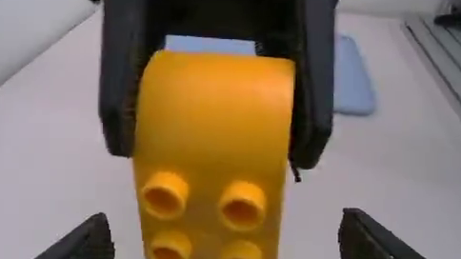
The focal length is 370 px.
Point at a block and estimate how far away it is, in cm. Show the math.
Location: (214, 149)
Edges: (133, 163), (286, 176)
Apparent size = √((286 − 133)² + (176 − 163)²) = 154 px
Actual size ≈ 3.0 cm
Distance from the camera = focal length × actual size ÷ apparent size = 370 × 3.0 ÷ 154 = 7.2 cm
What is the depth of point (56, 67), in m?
0.596
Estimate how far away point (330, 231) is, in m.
0.361
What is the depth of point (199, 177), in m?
0.072
